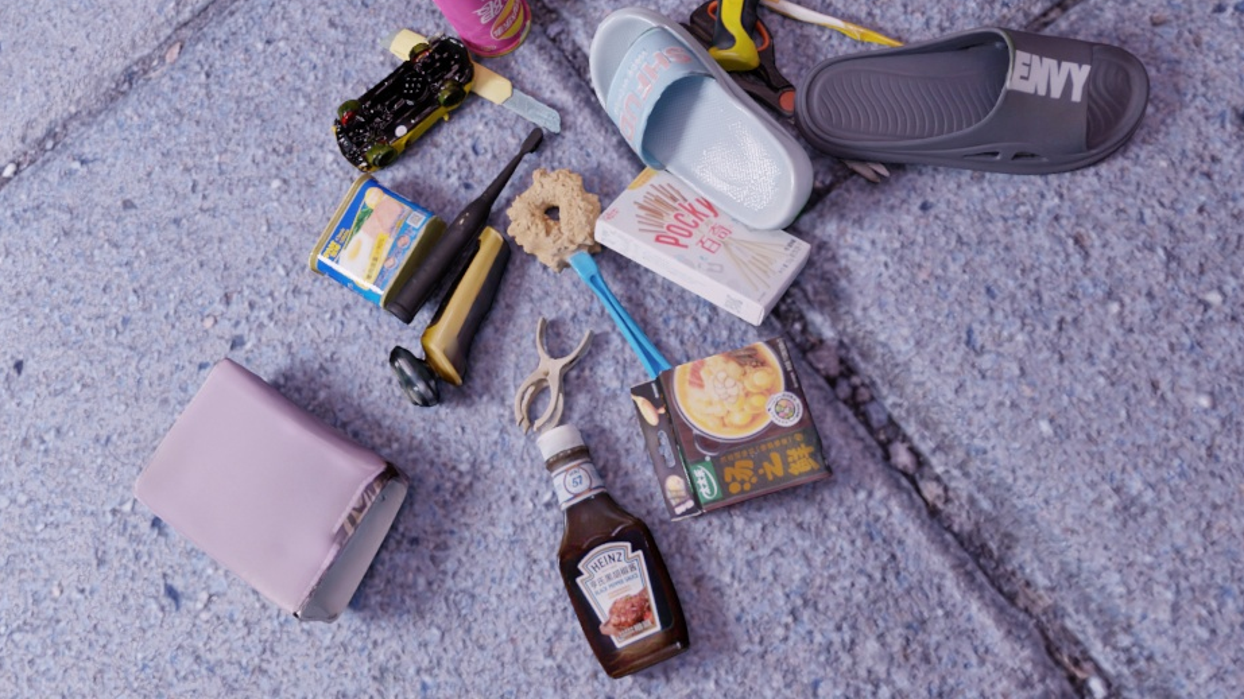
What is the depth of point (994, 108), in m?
0.923
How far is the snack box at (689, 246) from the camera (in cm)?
101.8
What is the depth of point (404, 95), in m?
1.129
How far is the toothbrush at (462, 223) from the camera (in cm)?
109.3
